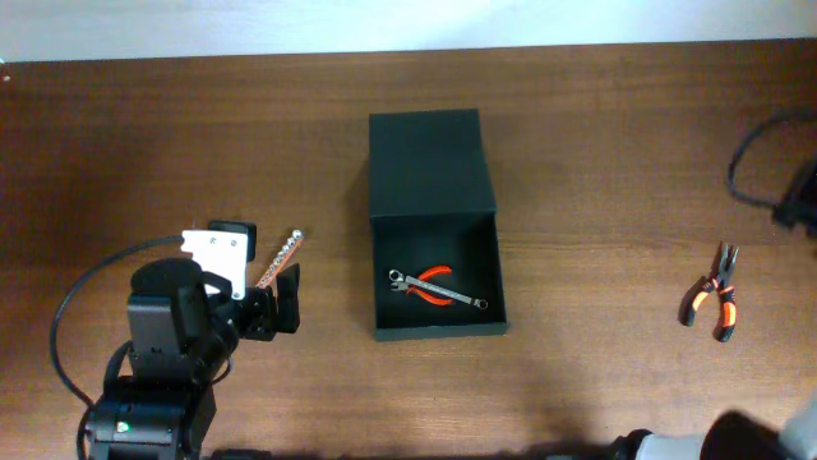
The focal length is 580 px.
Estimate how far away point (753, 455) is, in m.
0.42
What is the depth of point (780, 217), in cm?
56.7
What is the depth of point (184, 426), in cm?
45.7
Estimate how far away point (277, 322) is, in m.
0.63
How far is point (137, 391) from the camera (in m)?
0.47
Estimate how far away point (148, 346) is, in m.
0.48
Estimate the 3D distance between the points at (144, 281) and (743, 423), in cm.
49.2
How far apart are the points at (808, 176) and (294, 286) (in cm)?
51.0
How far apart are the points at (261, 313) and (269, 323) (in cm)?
1.5
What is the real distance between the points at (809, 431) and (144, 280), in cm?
50.9
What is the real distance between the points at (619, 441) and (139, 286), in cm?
58.2
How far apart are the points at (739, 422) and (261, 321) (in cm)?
44.5
